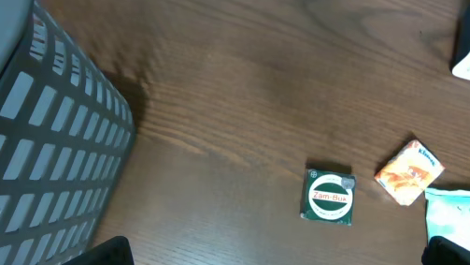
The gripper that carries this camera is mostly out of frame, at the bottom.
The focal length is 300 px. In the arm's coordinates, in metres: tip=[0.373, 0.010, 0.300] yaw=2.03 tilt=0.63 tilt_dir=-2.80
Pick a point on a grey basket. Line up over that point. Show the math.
Grey basket: pixel (55, 131)
Going straight down, the gripper lands at: (253, 211)
Gap right in the image ≈ -0.146 m
Gap up in the image ≈ 0.063 m
Image right, in the arm's axes = (cos(yaw), sin(yaw)) = (cos(2.03), sin(2.03)) = (-0.443, 0.896)
Image up, in the arm's axes = (-sin(yaw), cos(yaw)) = (-0.896, -0.443)
Move = gap right * image right + gap up * image up = -0.146 * (-0.443, 0.896) + 0.063 * (-0.896, -0.443) = (0.008, -0.159) m
Goal = tip + move = (0.373, 0.010) + (0.008, -0.159) = (0.381, -0.149) m
Length of the move = sqrt(0.008^2 + (-0.159)^2) = 0.159 m
Lined up to begin with (within 0.02 m)? 0.159 >= 0.02, so no
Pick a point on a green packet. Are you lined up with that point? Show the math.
Green packet: pixel (456, 207)
Going straight down, the gripper lands at: (253, 211)
Gap right in the image ≈ 0.263 m
Gap up in the image ≈ 0.007 m
Image right, in the arm's axes = (cos(yaw), sin(yaw)) = (cos(2.03), sin(2.03)) = (-0.443, 0.896)
Image up, in the arm's axes = (-sin(yaw), cos(yaw)) = (-0.896, -0.443)
Move = gap right * image right + gap up * image up = 0.263 * (-0.443, 0.896) + 0.007 * (-0.896, -0.443) = (-0.123, 0.233) m
Goal = tip + move = (0.373, 0.010) + (-0.123, 0.233) = (0.250, 0.243) m
Length of the move = sqrt((-0.123)^2 + 0.233^2) = 0.263 m
Lined up (within 0.02 m)? 0.263 >= 0.02, so no
